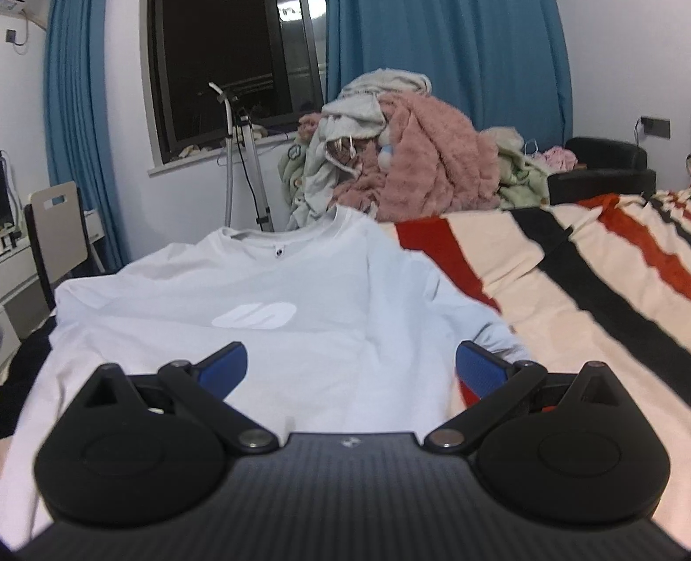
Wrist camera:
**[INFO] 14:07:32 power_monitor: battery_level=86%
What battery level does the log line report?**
The log reports a battery level of 86%.

**Quick one: depth of the white shirt at pixel <276, 311> in millimeters? Answer in JSON.**
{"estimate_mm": 368}

**I need the actual distance from the white shirt at pixel <276, 311> to the striped bed at pixel <588, 276>, not the on-screen one. In millimeters, please. Answer in JSON.**
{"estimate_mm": 416}

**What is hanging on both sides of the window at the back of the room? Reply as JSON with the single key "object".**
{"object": "curtains"}

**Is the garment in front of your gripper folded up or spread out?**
Spread out

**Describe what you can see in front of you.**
A white shirt is laid out on a bed with a striped cover, with a heap of soft blankets or clothes behind it, a window with blue curtains at the back, and a black two-fingered gripper in the foreground.

